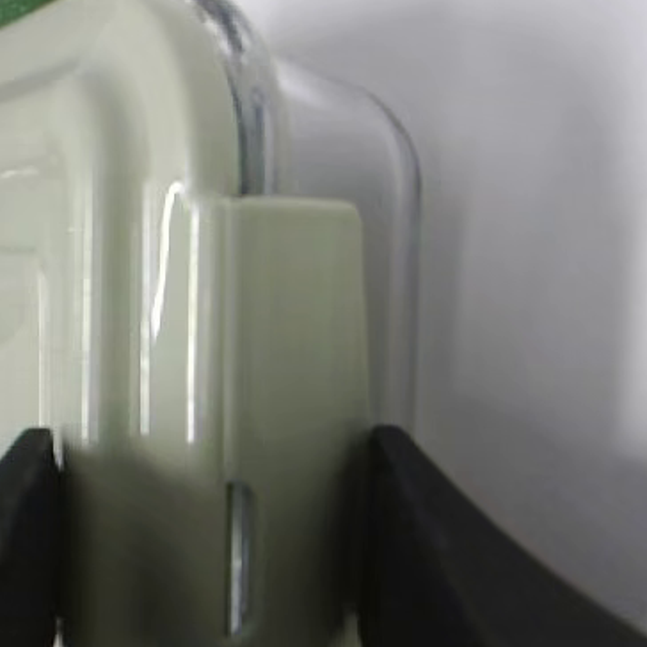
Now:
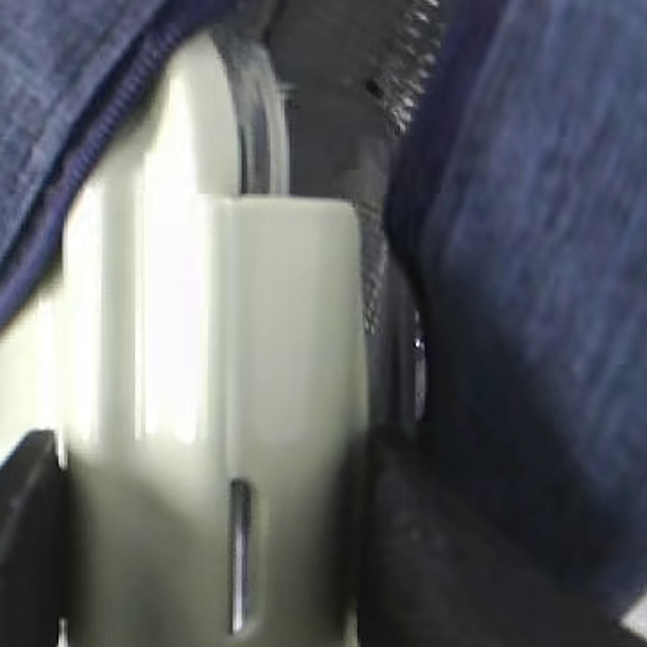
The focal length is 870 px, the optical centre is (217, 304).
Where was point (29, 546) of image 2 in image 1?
on the gripper
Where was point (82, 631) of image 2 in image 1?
moved
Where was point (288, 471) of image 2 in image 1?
moved
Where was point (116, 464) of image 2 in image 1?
moved
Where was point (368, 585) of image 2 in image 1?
on the gripper
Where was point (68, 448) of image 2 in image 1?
moved
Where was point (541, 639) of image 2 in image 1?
on the gripper
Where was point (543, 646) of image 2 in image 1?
on the gripper
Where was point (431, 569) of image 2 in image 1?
on the gripper
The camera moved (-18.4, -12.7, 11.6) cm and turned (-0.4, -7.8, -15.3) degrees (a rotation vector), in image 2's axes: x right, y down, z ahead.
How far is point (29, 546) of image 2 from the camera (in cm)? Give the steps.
Match in image 1: it moves with the camera, so can't triangulate
Depth ≈ 9.0 cm
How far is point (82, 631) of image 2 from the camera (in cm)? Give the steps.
Match in image 1: it moved, so can't triangulate
Depth ≈ 10.5 cm
